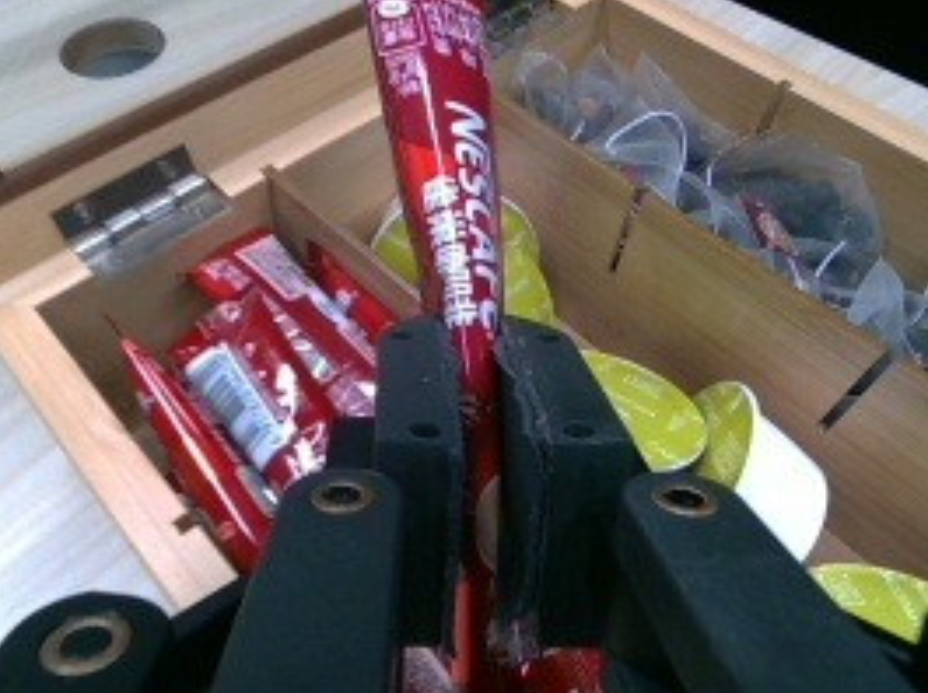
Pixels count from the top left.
<question>The hinge at (141,211) — how wide is it in reality? In cm, please. No need to be exact. Number only.</question>
<answer>2</answer>
<question>Roughly how long would you say the hinge at (141,211) is? In cm, please. No need to be exact. Number only.</question>
<answer>4</answer>
<question>How far into the scene is the hinge at (141,211), counting from the camera? In cm, please. No need to be exact. Number only.</question>
<answer>20</answer>
